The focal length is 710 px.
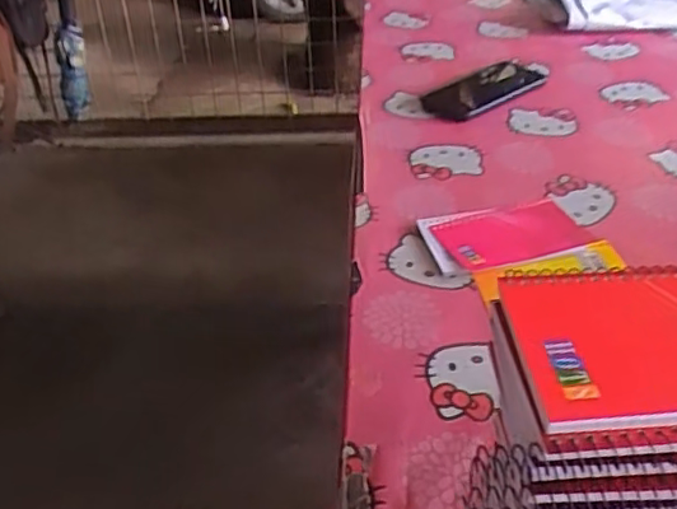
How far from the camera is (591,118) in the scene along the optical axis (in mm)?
841

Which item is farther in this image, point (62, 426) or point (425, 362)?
point (62, 426)

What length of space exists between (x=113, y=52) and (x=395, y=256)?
142.0 centimetres

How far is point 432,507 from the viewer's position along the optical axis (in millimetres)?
427

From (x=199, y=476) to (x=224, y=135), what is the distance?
2.676ft

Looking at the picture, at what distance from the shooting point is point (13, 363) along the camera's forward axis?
179.6 cm

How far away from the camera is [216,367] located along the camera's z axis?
176.8 cm

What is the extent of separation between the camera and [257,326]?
72.03 inches

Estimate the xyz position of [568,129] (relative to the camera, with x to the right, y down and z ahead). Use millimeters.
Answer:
(265, -145, 819)

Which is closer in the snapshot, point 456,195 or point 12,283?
point 456,195

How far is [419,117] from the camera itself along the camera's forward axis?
0.855 m

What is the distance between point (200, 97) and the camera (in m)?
1.821

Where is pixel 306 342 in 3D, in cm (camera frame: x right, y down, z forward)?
(-8.4, 23.0, 184.3)

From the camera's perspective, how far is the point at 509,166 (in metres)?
0.754

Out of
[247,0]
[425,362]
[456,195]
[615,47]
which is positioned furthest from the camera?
[247,0]

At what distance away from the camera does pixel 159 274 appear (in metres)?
1.821

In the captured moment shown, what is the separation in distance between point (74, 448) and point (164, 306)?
0.409 m

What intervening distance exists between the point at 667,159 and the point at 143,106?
1506 millimetres

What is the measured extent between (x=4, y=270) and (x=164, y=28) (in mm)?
735

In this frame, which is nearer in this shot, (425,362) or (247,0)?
(425,362)

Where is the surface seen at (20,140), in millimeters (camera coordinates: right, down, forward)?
(-757, -272, 1692)

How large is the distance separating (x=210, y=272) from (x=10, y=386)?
0.572 meters

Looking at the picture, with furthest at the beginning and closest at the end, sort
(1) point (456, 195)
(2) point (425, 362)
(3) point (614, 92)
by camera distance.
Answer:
(3) point (614, 92)
(1) point (456, 195)
(2) point (425, 362)
